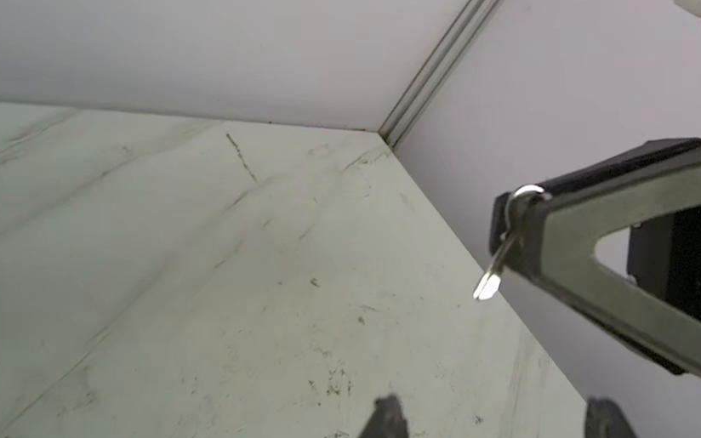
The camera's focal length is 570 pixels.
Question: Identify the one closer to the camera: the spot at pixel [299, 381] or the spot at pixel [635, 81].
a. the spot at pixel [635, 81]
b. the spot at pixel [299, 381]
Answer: b

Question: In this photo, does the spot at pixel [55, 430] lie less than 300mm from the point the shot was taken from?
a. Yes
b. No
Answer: b

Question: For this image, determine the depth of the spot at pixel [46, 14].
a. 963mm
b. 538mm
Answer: b

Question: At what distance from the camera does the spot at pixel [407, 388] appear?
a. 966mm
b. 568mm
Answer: b

